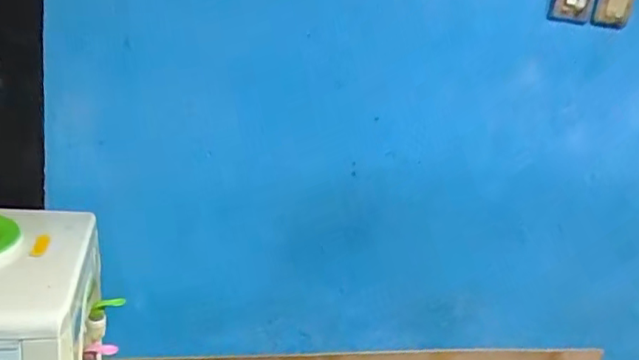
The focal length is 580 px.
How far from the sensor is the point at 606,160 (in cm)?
120.9

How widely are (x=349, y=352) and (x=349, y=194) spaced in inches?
13.23

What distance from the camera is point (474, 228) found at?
1196mm

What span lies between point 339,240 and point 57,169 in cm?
50.8

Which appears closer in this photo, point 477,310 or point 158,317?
point 158,317

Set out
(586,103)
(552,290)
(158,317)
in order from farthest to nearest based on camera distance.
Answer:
(552,290)
(586,103)
(158,317)

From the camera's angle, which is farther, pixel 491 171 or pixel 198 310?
pixel 491 171

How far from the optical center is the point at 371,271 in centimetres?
115.3

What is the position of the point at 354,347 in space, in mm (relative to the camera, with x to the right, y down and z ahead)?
(69, 334, 1176)

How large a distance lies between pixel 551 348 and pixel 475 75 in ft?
2.047

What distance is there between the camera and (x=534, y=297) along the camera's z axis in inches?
49.39

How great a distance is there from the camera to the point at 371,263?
114.8 cm

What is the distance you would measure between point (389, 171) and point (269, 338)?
1.283 ft

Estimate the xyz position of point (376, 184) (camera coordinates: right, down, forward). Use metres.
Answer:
(0.106, 0.008, 1.092)

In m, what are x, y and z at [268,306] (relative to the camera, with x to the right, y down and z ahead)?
(-0.095, 0.236, 1.093)

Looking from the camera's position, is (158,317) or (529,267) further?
(529,267)

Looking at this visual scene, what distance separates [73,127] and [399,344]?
0.759m

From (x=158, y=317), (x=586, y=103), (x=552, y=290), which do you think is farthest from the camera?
(x=552, y=290)

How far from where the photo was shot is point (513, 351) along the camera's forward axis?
1.263 meters

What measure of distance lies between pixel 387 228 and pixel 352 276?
0.384 feet

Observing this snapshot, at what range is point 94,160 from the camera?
3.115ft

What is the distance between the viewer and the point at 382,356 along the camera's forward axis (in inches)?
47.06

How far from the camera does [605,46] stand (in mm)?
1097
